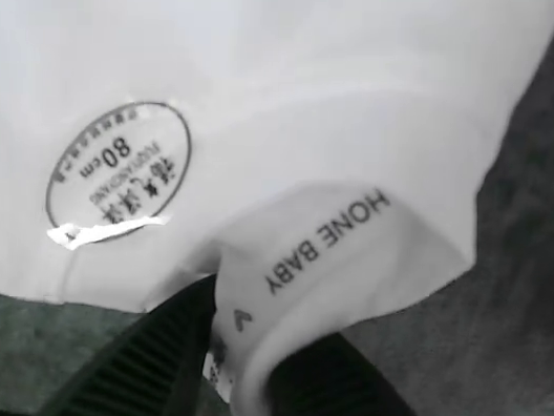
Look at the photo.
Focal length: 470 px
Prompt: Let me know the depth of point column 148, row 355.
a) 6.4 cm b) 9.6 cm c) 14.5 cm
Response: b

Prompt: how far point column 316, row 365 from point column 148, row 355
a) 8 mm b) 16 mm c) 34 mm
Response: c

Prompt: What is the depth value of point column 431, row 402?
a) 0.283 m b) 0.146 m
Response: b

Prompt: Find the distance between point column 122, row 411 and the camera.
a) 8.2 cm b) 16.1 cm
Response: a

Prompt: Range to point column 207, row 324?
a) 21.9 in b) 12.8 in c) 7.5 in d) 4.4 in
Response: d

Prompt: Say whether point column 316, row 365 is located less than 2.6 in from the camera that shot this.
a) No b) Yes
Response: a

